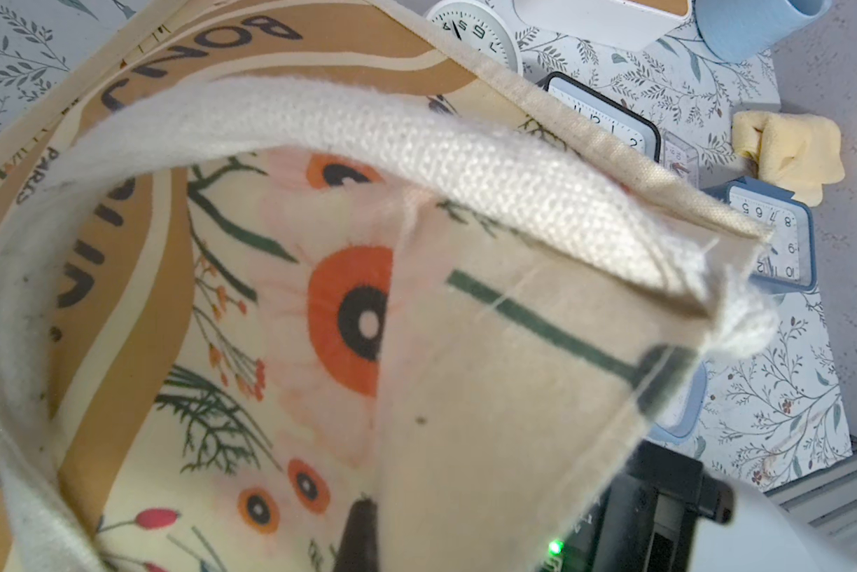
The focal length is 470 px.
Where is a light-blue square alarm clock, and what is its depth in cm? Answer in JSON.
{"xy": [787, 265], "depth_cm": 52.3}
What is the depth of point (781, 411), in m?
0.530
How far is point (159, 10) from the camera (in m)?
0.345
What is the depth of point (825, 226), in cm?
65.1
